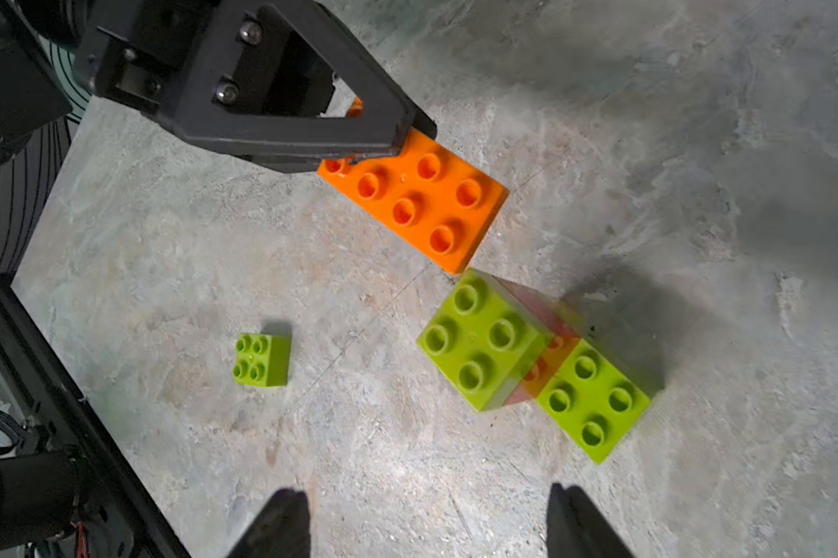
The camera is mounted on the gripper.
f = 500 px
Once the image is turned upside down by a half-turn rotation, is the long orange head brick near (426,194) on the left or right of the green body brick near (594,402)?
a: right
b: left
a: right
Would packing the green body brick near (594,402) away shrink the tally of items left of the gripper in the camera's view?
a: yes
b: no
b: no
